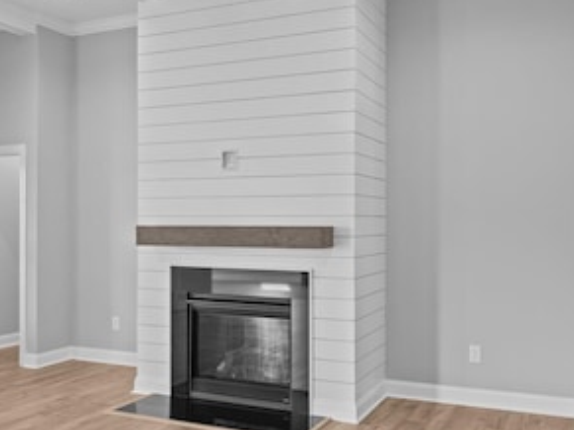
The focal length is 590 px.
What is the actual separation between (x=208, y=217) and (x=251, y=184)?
438mm

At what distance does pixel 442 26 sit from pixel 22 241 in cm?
421

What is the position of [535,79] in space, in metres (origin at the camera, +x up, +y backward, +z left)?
(0.94, -3.90, -1.73)

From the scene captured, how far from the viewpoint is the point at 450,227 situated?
418 cm

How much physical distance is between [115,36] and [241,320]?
3117 mm

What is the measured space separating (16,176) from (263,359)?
4.13 m

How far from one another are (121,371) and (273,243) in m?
2.30

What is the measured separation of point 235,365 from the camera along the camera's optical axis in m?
4.35

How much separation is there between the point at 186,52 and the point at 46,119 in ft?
6.58

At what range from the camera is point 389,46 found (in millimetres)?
4419

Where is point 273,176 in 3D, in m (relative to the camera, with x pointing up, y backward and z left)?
(0.27, -4.19, 0.08)

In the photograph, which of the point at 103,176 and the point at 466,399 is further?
the point at 103,176

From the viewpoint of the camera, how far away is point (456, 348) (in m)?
4.13

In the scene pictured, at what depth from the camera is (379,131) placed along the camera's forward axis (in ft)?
14.1

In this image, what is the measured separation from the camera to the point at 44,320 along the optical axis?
5.76 m

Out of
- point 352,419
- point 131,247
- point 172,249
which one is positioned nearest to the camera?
point 352,419

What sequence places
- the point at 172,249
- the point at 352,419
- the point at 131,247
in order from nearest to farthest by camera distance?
the point at 352,419
the point at 172,249
the point at 131,247

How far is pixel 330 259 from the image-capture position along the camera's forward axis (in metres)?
3.99

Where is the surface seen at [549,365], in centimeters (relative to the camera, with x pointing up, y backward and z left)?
(-104, -383, -181)

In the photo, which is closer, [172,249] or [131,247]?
[172,249]

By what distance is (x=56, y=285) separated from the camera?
5.88 metres

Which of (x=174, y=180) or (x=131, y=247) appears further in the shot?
(x=131, y=247)

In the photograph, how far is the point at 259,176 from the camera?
424cm
